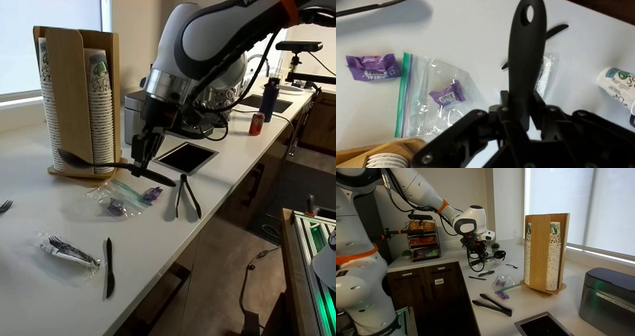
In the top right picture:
To grasp the purple candy seen at (x=374, y=67), the gripper must open about 4 centimeters.
As far as I can tell, the purple candy seen at (x=374, y=67) is 28 centimeters from the camera.
